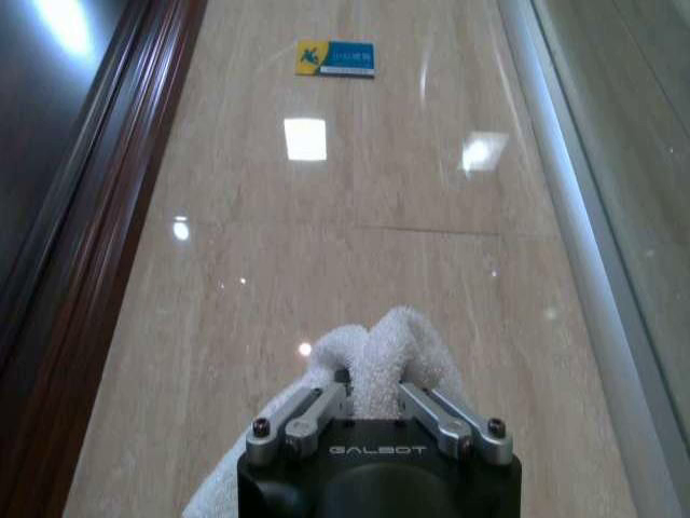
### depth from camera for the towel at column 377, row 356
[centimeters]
Somewhere near 18.1 cm.

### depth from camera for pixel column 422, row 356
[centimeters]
Somewhere near 18.6 cm.

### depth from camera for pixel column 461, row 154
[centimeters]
Somewhere near 49.3 cm.

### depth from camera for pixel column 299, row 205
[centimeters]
Somewhere near 44.5 cm.

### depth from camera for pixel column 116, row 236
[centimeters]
Somewhere near 39.2 cm.

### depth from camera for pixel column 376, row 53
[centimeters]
Somewhere near 58.2 cm.

